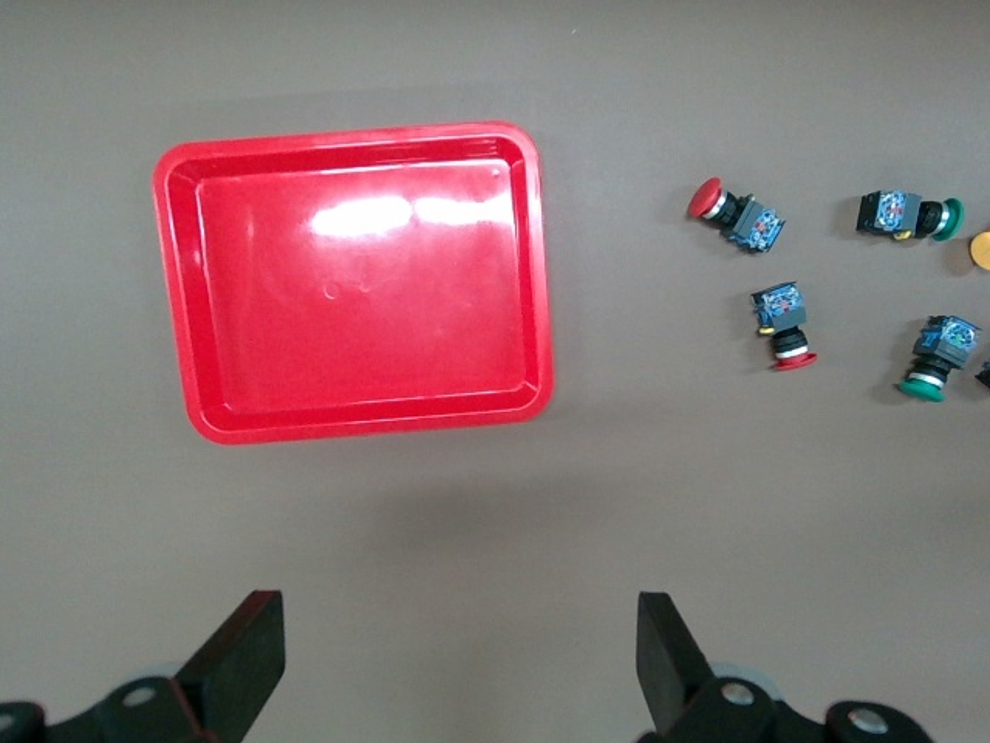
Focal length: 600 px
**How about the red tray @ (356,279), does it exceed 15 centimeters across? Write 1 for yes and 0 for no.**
1

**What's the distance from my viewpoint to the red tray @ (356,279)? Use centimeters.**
55.1 centimeters

